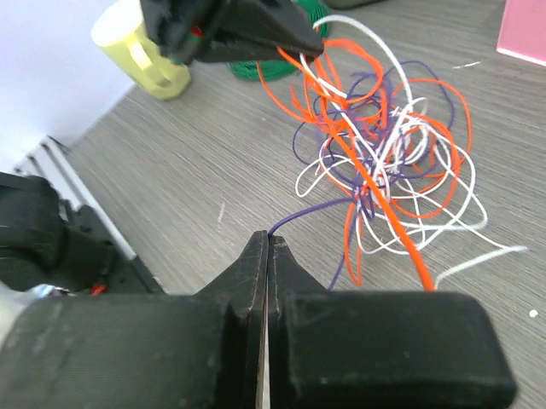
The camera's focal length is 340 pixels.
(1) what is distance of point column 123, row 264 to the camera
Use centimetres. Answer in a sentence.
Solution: The camera is separated from point column 123, row 264 by 37.2 cm.
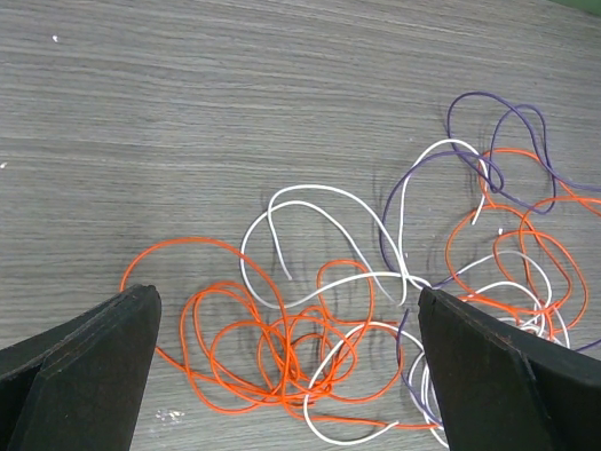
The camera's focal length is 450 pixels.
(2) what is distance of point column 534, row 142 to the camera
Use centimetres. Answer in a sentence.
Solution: The camera is separated from point column 534, row 142 by 34.0 cm.
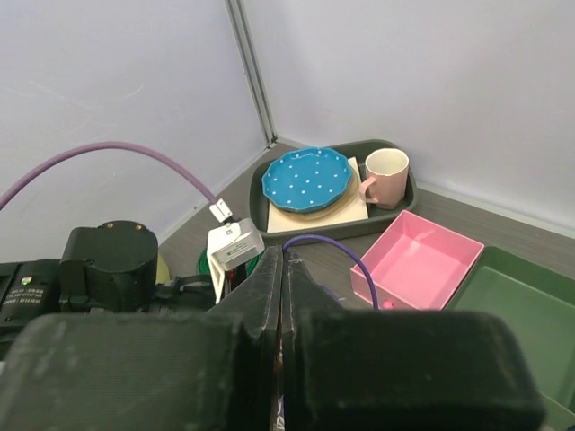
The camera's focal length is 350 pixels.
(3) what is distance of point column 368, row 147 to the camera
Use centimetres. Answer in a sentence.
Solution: The camera is separated from point column 368, row 147 by 82.3 cm.
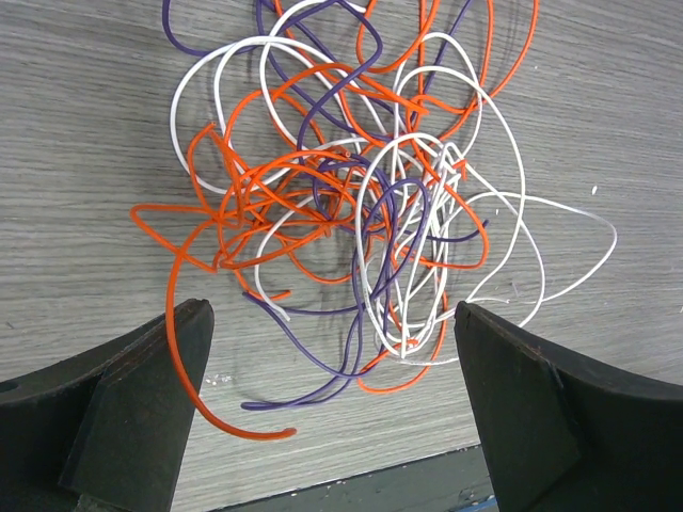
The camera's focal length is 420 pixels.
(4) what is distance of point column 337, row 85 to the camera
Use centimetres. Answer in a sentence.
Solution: The camera is separated from point column 337, row 85 by 14.1 cm.
